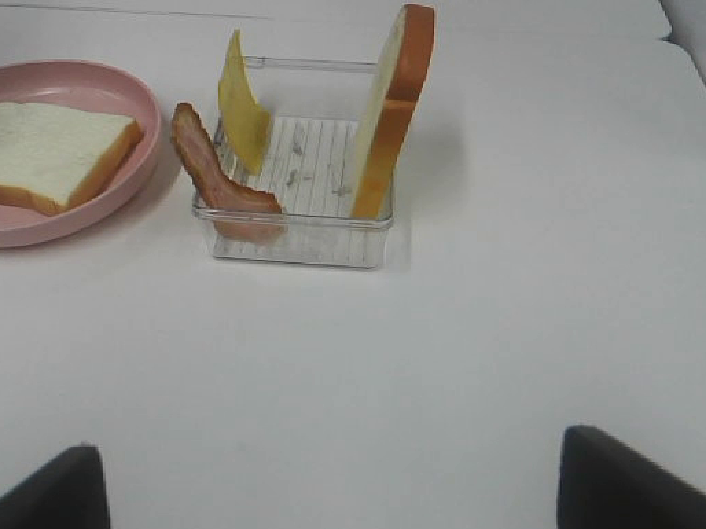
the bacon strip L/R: left
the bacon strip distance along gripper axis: 35.4 centimeters
